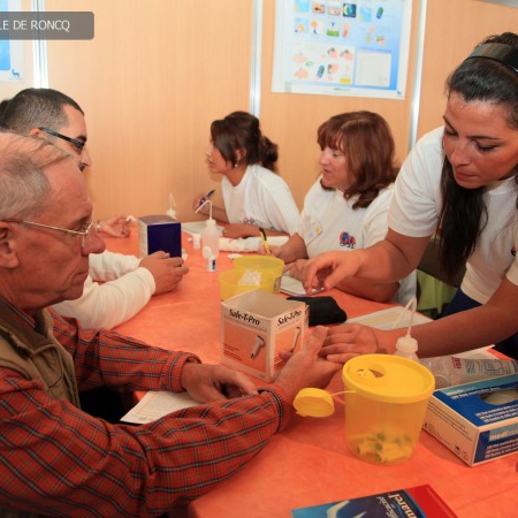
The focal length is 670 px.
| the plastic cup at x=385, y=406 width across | 0.111 metres. |
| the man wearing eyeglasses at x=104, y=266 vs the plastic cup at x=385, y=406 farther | The man wearing eyeglasses. |
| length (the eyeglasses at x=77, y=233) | 0.140 metres. |
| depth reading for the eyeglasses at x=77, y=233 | 0.975 metres. |
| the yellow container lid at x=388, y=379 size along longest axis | 0.126 metres. |
